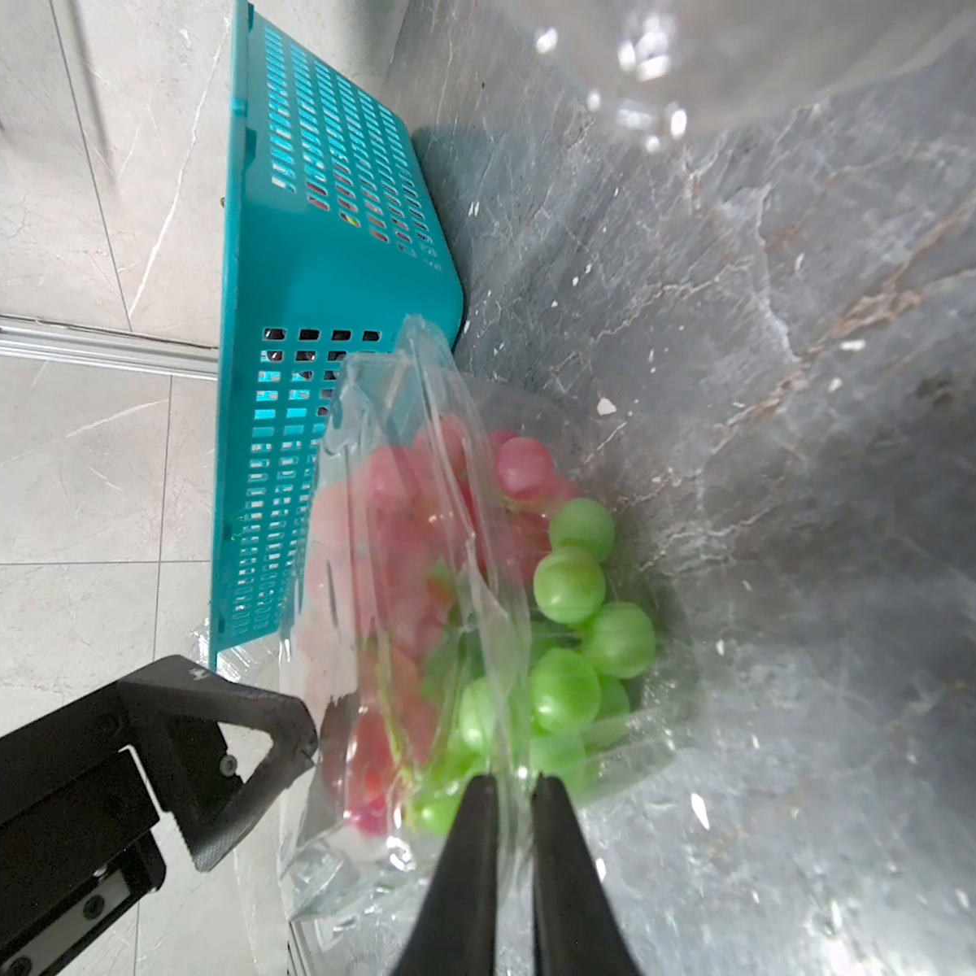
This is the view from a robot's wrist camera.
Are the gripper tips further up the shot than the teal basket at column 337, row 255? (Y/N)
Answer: N
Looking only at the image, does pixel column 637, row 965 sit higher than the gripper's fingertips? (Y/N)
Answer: N
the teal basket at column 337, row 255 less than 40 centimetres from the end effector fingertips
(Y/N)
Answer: Y
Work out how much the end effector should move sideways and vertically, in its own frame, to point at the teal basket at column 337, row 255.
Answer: 7.5 centimetres left and 6.8 centimetres up
